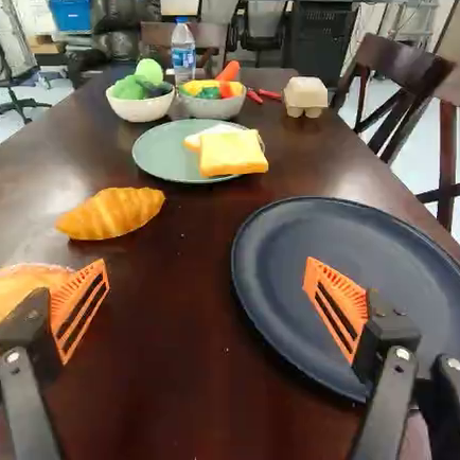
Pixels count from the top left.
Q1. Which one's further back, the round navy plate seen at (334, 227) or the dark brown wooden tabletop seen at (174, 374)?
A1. the round navy plate

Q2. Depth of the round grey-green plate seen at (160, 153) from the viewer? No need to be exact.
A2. 50 cm

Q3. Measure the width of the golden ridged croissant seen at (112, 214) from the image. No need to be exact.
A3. 7 cm

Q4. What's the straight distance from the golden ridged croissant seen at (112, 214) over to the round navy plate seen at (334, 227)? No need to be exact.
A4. 29 cm

